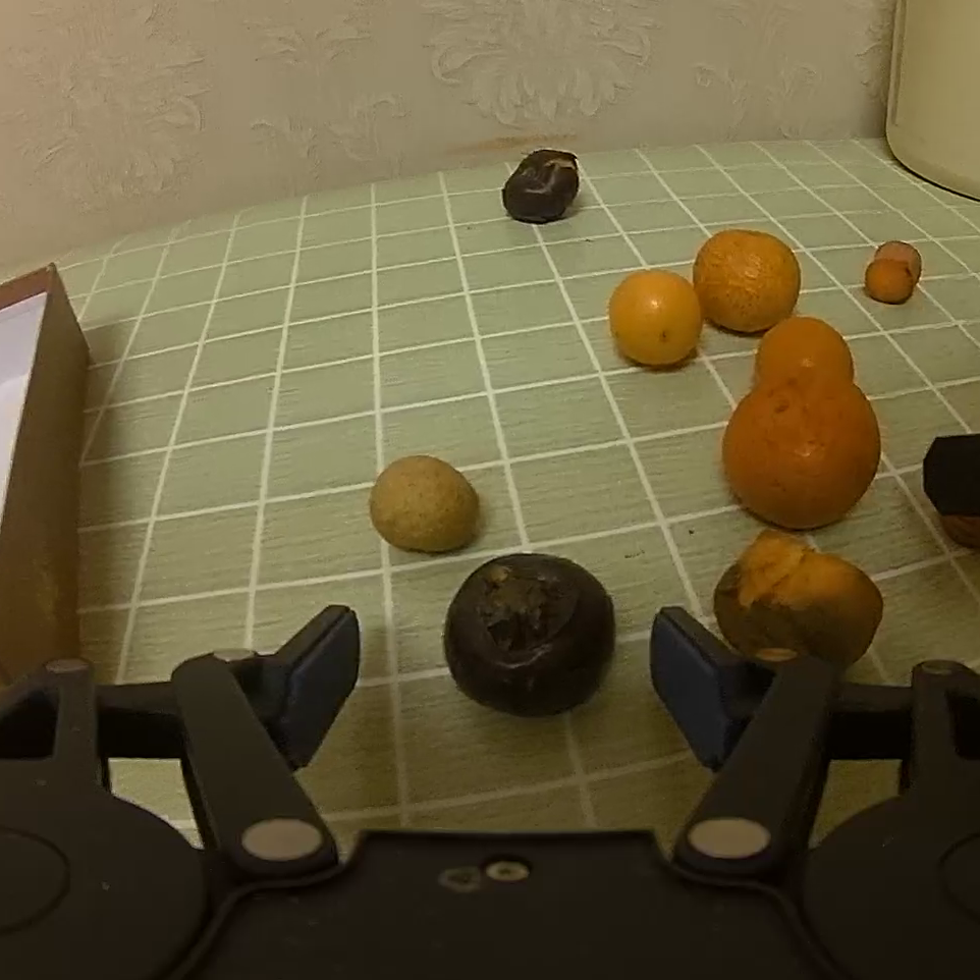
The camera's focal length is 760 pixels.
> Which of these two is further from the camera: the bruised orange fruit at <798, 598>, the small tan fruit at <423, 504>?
the small tan fruit
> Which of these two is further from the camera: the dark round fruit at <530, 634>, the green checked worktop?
the green checked worktop
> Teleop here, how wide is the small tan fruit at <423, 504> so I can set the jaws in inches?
1.2 in
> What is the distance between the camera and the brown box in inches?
8.2 in
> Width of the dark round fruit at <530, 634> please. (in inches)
1.5 in
